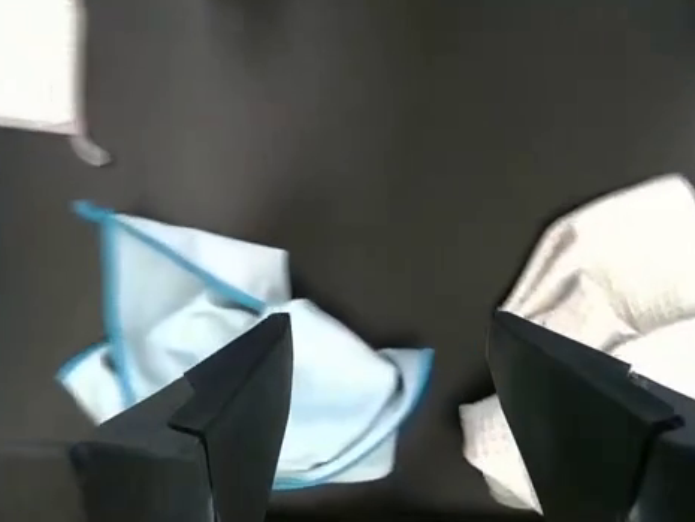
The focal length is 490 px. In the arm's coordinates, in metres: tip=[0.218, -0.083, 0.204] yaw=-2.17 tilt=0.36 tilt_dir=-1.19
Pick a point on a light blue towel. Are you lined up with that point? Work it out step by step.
Light blue towel: at (334, 388)
Spot straight below the gripper: (295, 270)
Error right in the picture ~ 0.017 m
Error up in the picture ~ -0.064 m
Picture right, in the arm's axes = (cos(yaw), sin(yaw)) = (cos(-2.17), sin(-2.17)) = (-0.564, -0.826)
Picture up, in the arm's axes = (-sin(yaw), cos(yaw)) = (0.826, -0.564)
Move = error right * picture right + error up * picture up = 0.017 * (-0.564, -0.826) + (-0.064) * (0.826, -0.564) = (-0.062, 0.022) m
Goal = tip + move = (0.218, -0.083) + (-0.062, 0.022) = (0.156, -0.061) m
Distance to move = sqrt((-0.062)**2 + 0.022**2) = 0.066 m
Lined up (within 0.02 m)? 0.066 >= 0.02, so no
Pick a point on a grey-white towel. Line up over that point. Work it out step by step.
Grey-white towel: at (624, 320)
Spot straight below the gripper: (295, 270)
Error right in the picture ~ 0.229 m
Error up in the picture ~ -0.039 m
Picture right, in the arm's axes = (cos(yaw), sin(yaw)) = (cos(-2.17), sin(-2.17)) = (-0.564, -0.826)
Picture up, in the arm's axes = (-sin(yaw), cos(yaw)) = (0.826, -0.564)
Move = error right * picture right + error up * picture up = 0.229 * (-0.564, -0.826) + (-0.039) * (0.826, -0.564) = (-0.161, -0.167) m
Goal = tip + move = (0.218, -0.083) + (-0.161, -0.167) = (0.057, -0.250) m
Distance to move = sqrt((-0.161)**2 + (-0.167)**2) = 0.232 m
Lined up already (within 0.02 m)? 0.232 >= 0.02, so no
